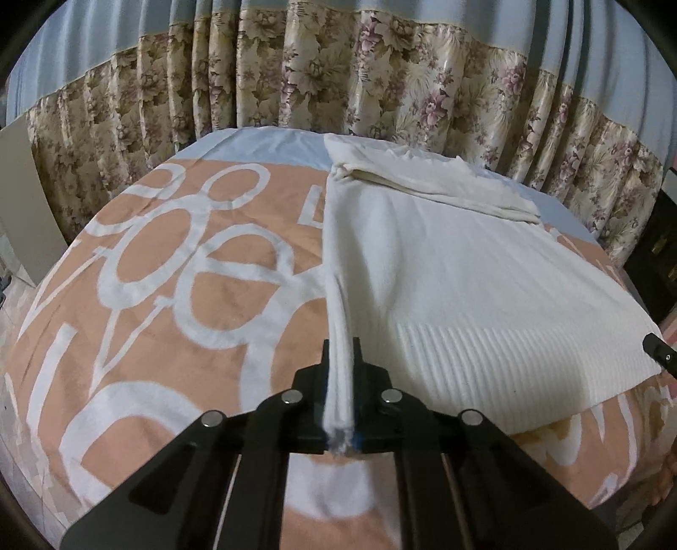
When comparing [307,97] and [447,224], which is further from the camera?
[307,97]

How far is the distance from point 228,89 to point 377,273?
846 mm

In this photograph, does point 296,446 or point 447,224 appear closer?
point 296,446

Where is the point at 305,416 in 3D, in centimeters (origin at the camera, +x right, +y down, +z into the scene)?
(-1.0, 4.2, 7.0)

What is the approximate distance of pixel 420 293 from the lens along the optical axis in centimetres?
18.3

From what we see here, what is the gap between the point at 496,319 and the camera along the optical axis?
16.7 centimetres

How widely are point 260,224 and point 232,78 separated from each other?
0.72 meters

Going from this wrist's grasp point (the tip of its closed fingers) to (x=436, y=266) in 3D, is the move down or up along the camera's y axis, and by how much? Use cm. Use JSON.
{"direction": "up", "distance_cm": 4.4}

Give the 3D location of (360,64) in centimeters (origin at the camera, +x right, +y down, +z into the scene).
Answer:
(6.3, -62.3, 57.1)

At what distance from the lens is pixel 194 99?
0.61 meters

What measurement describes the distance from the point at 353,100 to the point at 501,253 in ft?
2.27

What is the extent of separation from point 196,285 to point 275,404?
0.17 m

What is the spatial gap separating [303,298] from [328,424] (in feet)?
0.49

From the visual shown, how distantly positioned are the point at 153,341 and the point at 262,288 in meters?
0.10

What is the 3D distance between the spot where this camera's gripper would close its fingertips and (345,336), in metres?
0.03

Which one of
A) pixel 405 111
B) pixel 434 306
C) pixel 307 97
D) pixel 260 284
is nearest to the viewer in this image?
pixel 434 306

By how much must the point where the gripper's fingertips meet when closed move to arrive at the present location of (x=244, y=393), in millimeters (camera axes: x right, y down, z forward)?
(-61, 41, 19)

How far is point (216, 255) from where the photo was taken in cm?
23.7

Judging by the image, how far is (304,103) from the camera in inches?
25.65

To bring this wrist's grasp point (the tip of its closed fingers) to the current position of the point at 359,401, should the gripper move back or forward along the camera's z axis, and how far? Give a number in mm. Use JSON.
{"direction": "back", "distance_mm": 56}

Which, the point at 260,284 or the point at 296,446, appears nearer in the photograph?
the point at 296,446

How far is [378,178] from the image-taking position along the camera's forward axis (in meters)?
0.33

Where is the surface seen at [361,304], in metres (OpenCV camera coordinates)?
(0.015, 0.018, 0.169)

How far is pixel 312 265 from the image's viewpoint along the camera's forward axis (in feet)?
0.79

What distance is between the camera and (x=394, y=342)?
147 millimetres

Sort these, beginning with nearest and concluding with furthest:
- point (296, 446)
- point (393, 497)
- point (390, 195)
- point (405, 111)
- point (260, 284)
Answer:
point (296, 446), point (393, 497), point (260, 284), point (390, 195), point (405, 111)

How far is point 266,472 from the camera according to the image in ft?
0.15
